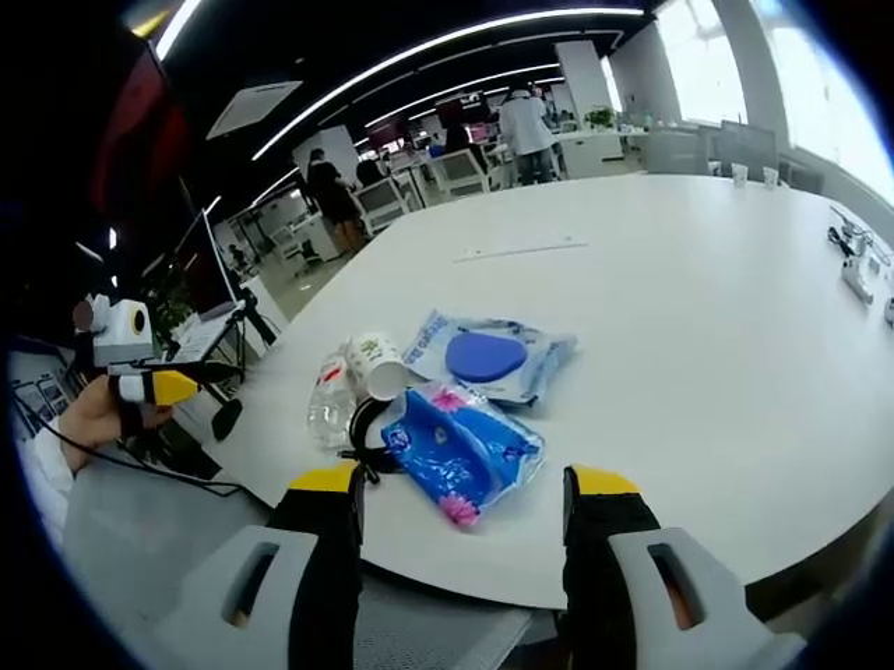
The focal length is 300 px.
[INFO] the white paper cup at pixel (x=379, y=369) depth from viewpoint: 32.0 cm
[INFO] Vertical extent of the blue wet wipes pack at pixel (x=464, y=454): 5.8 cm
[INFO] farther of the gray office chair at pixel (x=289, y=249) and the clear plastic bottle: the gray office chair
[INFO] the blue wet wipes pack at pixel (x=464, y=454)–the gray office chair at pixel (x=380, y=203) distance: 302.2 cm
